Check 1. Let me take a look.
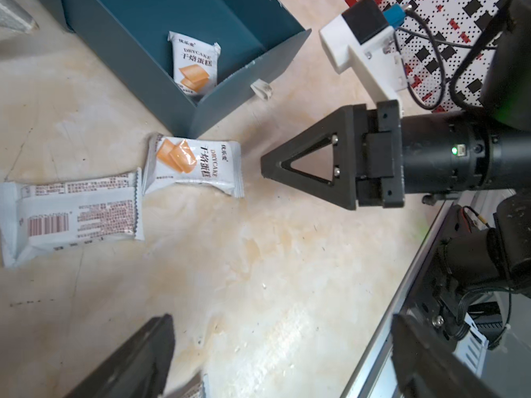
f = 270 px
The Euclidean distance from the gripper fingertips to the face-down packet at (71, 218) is 0.164 m.
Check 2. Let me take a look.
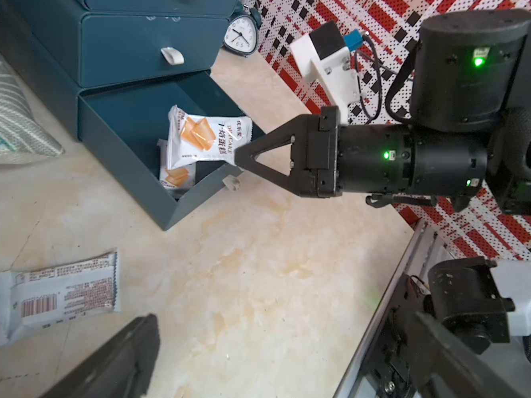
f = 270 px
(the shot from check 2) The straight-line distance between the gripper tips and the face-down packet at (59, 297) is 0.215 m.
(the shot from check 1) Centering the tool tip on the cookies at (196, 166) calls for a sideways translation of 0.073 m left.
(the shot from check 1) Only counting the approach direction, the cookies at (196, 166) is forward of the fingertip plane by 0.149 m.
